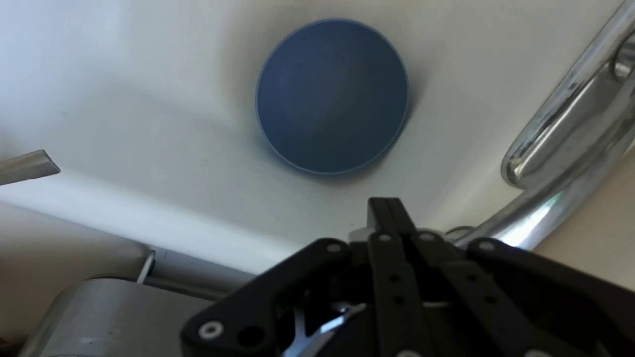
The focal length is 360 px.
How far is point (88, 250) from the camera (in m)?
0.32
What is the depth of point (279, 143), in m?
0.42
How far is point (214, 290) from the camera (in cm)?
32.7
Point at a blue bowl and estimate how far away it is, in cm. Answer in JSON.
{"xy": [331, 93], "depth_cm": 44.8}
